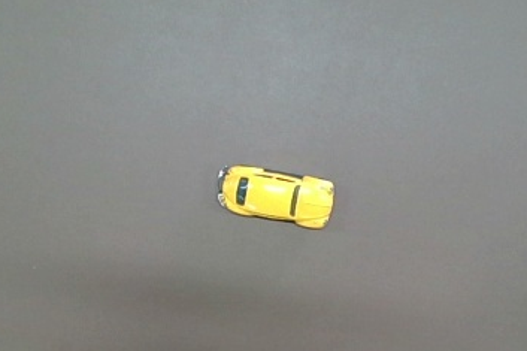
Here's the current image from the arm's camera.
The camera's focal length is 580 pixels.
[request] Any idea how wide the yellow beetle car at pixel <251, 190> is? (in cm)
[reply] 4.5 centimeters
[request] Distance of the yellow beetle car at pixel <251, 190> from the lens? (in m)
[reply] 0.540 meters
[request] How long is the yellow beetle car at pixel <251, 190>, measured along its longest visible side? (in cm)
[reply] 11.0 centimeters
